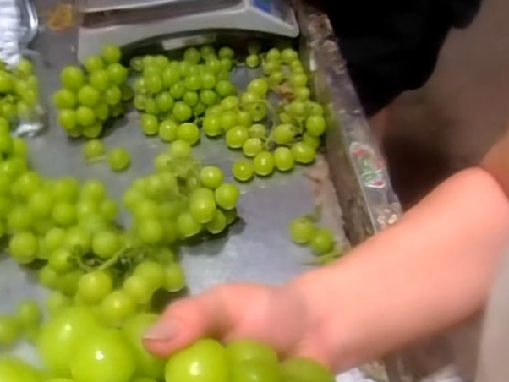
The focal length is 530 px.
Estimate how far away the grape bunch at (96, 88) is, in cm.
71.2
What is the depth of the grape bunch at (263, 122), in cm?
71.3
